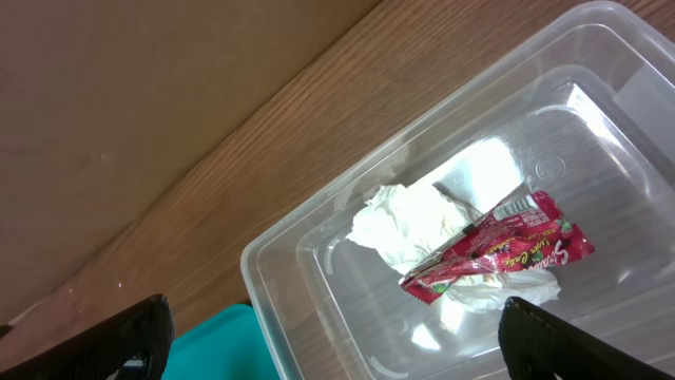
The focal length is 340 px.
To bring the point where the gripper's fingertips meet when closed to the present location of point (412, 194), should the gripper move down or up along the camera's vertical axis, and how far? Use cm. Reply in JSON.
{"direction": "up", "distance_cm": 3.0}

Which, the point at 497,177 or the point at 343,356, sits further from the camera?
the point at 343,356

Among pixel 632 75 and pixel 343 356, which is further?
pixel 343 356

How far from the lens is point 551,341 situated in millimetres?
73

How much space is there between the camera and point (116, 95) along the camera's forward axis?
32.7 cm

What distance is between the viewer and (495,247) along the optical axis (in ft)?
0.82

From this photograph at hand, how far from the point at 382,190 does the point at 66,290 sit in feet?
2.25

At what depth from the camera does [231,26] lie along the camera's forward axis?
1.032ft

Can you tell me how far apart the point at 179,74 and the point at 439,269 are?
0.986 ft

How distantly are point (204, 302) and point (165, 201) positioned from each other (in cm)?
16.9

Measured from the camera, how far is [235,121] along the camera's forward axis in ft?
1.46

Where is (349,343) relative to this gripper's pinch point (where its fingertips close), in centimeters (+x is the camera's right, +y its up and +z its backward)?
(1.6, -12.6, -25.9)

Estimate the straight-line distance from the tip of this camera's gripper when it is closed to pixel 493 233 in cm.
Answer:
20.1

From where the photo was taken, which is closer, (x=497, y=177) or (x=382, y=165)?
(x=382, y=165)

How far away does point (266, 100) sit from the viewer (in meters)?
0.43

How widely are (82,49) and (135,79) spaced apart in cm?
5.1

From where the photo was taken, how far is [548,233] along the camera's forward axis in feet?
0.80

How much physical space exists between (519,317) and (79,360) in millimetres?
96

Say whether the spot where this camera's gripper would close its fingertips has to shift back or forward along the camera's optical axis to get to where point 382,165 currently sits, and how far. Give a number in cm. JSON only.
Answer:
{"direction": "forward", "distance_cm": 17.6}

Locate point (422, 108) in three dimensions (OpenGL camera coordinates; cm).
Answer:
(8.7, 8.0, -33.9)

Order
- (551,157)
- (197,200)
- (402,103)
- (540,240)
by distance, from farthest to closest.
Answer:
1. (197,200)
2. (402,103)
3. (551,157)
4. (540,240)

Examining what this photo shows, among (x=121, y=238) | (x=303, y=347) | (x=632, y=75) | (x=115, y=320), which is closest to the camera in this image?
(x=115, y=320)

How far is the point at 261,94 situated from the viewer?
0.42 meters

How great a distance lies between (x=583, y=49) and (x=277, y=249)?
11.28 inches

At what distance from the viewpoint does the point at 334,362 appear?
365 mm

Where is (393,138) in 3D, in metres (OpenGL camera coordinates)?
(0.043, 0.036, -0.248)

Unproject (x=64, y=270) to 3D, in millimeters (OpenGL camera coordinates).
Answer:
(-492, -150, -618)
